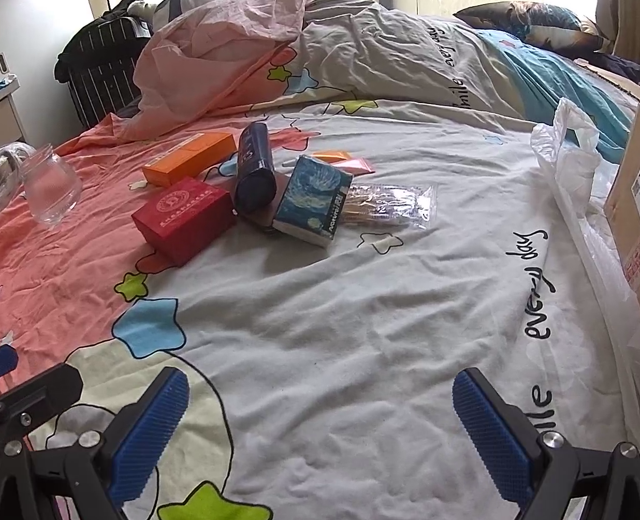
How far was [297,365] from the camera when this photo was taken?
17.7 centimetres

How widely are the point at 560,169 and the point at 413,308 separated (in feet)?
0.651

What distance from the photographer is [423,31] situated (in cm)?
43.4

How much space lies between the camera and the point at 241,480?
0.130 metres

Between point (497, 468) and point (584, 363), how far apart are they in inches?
5.74

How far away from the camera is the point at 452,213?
10.14 inches

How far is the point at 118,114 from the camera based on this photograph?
1.954ft

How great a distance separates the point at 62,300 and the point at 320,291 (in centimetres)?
25.1

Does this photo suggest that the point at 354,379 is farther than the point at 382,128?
No

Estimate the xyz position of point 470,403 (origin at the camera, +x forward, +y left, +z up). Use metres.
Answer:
(0.092, -0.052, -0.048)

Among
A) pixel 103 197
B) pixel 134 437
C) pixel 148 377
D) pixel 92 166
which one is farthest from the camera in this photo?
pixel 92 166

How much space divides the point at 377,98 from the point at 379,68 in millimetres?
55

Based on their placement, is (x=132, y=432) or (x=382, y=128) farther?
(x=382, y=128)

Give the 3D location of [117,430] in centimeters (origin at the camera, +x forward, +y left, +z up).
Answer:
(6.6, 5.6, -4.6)

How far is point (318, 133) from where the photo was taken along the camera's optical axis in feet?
1.282

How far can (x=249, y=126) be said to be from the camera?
32.2 cm

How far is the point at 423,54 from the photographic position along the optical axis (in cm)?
42.0

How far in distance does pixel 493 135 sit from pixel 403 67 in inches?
6.90

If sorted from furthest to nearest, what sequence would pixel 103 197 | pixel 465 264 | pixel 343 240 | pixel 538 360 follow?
pixel 103 197, pixel 343 240, pixel 465 264, pixel 538 360

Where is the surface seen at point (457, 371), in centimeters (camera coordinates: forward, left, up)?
(15.9, -7.8, -6.1)

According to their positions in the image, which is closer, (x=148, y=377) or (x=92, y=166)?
(x=148, y=377)

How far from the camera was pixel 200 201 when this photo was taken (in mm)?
246
